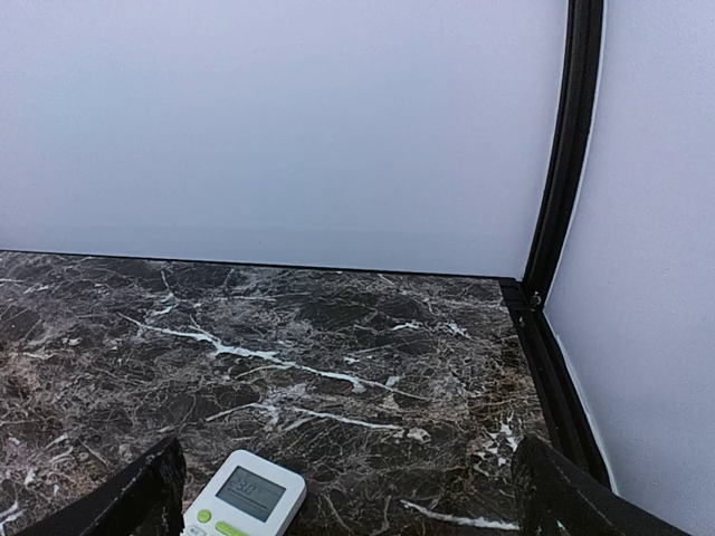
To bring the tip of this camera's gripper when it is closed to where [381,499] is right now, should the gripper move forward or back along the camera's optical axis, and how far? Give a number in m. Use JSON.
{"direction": "forward", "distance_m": 0.121}

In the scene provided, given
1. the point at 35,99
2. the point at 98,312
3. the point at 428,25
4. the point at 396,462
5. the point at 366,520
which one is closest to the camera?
the point at 366,520

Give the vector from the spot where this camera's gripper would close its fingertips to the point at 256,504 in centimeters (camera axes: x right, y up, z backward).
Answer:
(-5.5, -8.8, -10.1)

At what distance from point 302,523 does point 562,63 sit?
1.578ft

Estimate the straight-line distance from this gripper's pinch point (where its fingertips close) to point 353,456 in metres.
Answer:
0.17

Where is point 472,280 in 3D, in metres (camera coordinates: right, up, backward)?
(0.145, -0.013, -0.430)

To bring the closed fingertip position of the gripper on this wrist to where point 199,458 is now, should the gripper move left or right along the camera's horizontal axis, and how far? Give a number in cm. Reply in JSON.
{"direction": "left", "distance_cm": 10.5}

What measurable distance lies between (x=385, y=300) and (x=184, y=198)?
286 mm

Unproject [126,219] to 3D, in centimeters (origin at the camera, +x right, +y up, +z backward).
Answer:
(-31.5, 7.1, -48.4)

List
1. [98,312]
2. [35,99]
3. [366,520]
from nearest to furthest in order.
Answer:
[366,520], [98,312], [35,99]

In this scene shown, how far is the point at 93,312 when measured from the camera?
0.37 meters

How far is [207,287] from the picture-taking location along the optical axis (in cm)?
41.9

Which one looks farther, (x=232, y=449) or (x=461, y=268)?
(x=461, y=268)

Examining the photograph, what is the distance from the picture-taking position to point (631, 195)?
27.8 cm

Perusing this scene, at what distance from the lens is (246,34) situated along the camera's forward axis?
0.35 metres

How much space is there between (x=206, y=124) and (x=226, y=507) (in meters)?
0.39

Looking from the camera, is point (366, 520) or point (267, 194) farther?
point (267, 194)

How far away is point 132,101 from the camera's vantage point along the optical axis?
39.9cm

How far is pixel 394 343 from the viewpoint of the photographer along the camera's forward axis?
0.34 meters

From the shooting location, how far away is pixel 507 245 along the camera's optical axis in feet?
1.47

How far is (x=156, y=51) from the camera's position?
36.6 cm

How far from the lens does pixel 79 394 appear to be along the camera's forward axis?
0.27 m

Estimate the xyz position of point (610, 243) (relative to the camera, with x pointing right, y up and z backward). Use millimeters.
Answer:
(259, 25, -315)

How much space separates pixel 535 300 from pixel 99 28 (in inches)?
25.79

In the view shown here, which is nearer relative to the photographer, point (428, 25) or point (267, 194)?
point (428, 25)

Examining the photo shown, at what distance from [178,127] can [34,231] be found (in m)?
0.37

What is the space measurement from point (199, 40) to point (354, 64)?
180 millimetres
